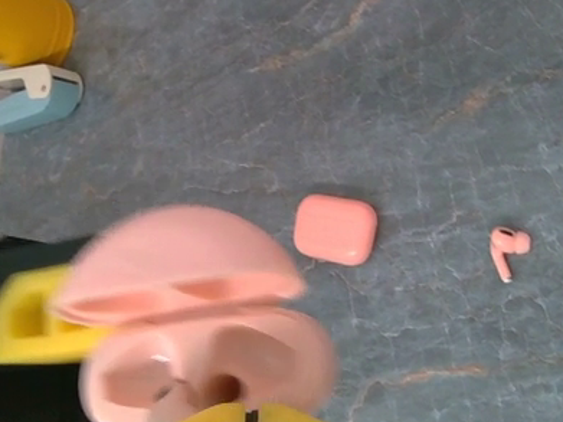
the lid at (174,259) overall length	3.9 cm
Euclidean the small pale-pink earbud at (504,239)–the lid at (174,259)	28.3 cm
